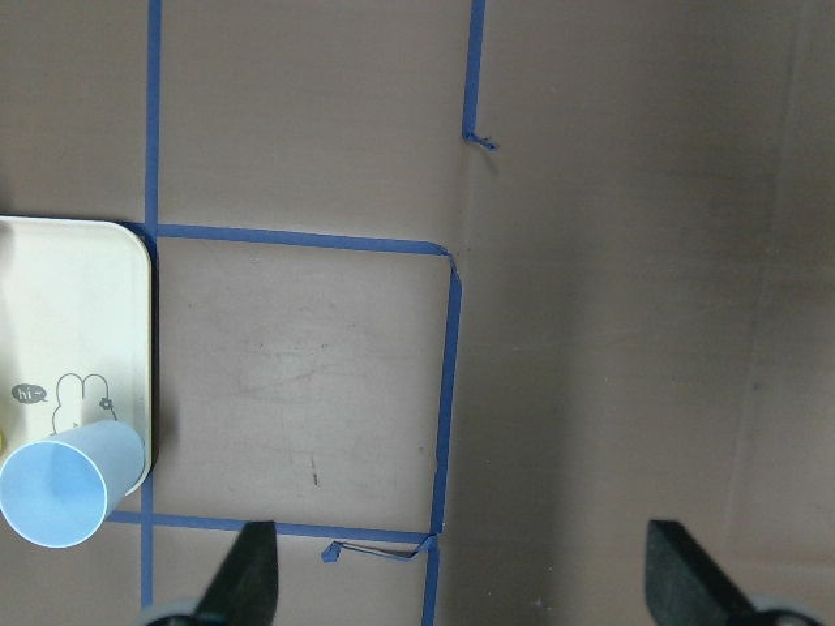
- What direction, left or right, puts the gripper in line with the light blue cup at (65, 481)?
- With the gripper as reference, the light blue cup at (65, 481) sits to the left.
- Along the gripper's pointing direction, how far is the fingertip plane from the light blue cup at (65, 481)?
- Looking down the gripper's axis, the fingertips are behind the light blue cup at (65, 481) by 30 centimetres.
